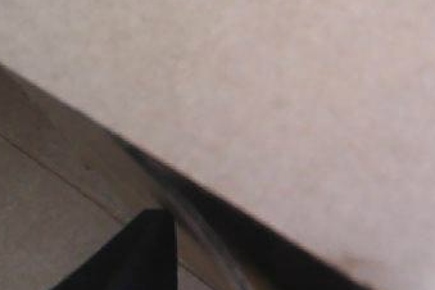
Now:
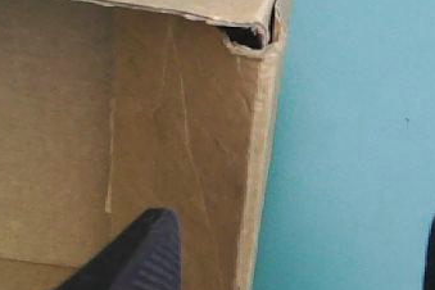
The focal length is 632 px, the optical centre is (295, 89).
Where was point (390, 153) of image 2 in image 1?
out of view
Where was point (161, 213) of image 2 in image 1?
on the gripper
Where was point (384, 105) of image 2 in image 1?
out of view
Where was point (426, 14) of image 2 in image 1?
out of view
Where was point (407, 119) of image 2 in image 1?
out of view
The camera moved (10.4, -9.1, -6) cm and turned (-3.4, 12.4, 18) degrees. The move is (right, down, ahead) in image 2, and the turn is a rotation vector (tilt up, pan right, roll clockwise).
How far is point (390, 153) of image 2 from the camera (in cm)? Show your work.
Same point in image 1: out of view, so can't triangulate
Estimated depth ≈ 36.0 cm
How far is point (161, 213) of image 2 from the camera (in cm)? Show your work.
Same point in image 1: it moves with the camera, so can't triangulate
Estimated depth ≈ 11.4 cm
